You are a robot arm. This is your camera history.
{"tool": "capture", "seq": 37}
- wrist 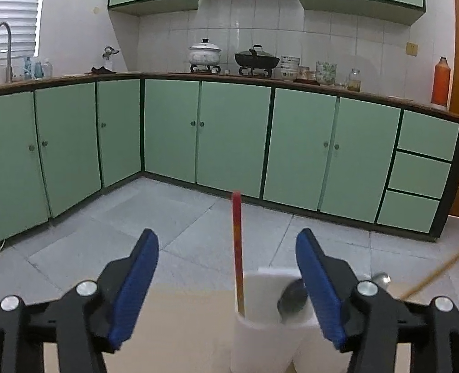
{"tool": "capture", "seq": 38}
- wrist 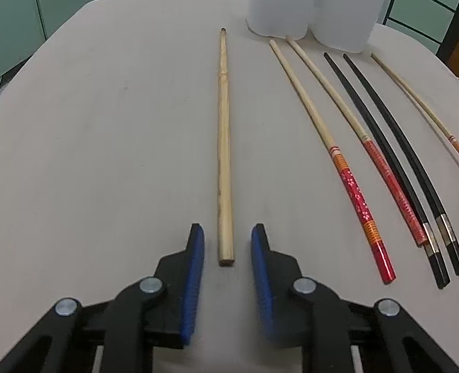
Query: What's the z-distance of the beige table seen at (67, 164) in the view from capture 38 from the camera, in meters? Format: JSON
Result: {"answer_m": 0.15}
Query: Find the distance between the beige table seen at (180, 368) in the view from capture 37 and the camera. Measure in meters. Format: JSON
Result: {"answer_m": 0.27}
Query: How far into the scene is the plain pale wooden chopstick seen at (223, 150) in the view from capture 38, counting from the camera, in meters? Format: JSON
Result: {"answer_m": 0.16}
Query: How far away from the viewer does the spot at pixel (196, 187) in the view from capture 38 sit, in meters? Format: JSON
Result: {"answer_m": 0.15}
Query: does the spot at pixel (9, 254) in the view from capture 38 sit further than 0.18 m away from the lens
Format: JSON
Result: {"answer": false}
